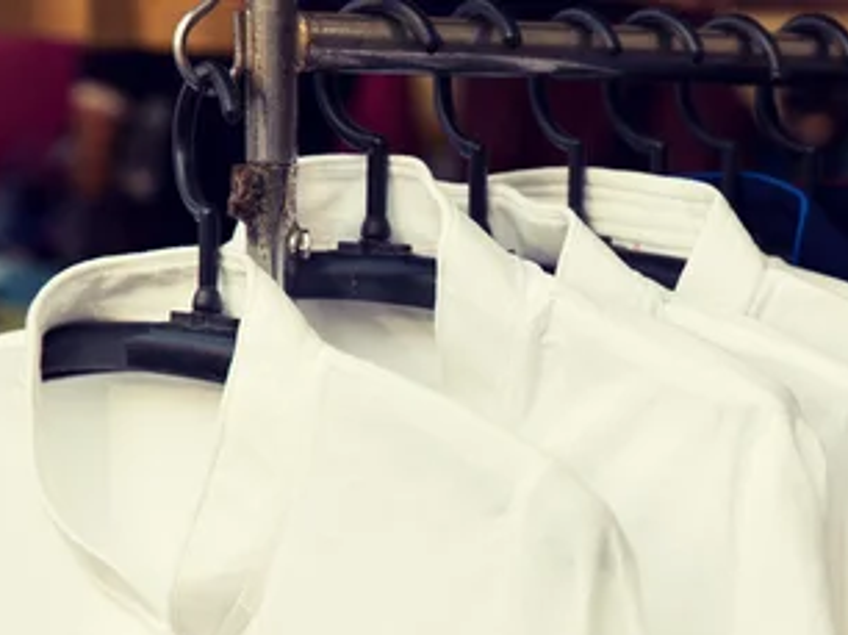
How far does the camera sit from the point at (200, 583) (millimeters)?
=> 1391
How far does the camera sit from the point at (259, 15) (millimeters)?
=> 1412
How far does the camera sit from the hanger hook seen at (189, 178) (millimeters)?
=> 1430
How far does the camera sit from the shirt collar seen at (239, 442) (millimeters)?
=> 1365
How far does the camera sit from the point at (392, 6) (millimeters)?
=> 1466
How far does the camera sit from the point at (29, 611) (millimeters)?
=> 1515
